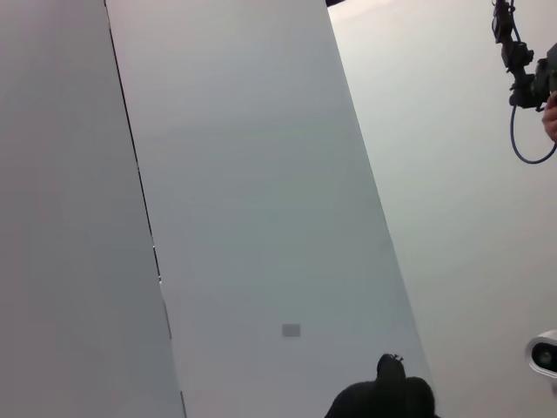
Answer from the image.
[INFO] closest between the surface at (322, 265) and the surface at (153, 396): The surface at (153, 396).
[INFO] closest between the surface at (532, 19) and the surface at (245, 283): The surface at (245, 283).
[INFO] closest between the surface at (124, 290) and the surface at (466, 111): The surface at (124, 290).
